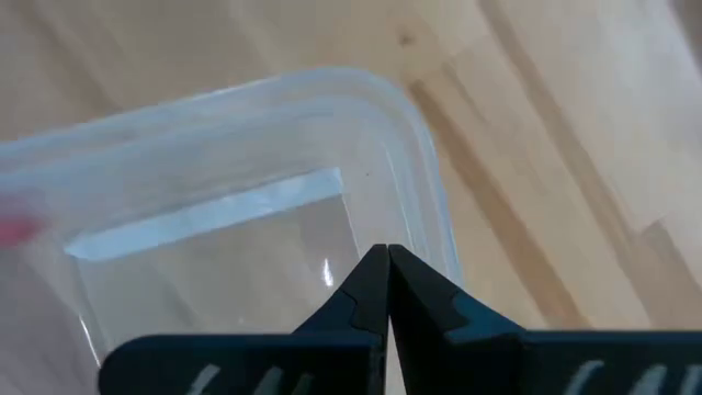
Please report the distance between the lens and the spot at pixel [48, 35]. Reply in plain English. 136 millimetres or so.
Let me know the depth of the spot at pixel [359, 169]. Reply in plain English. It's roughly 151 millimetres from the lens.
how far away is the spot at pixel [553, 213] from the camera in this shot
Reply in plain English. 160 millimetres, roughly.
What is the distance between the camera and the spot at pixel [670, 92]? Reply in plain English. I'd estimate 155 millimetres.
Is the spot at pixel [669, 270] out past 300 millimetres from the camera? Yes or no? No
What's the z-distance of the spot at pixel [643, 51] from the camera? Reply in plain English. It's 152 millimetres away.
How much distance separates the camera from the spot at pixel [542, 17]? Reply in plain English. The depth is 147 millimetres.
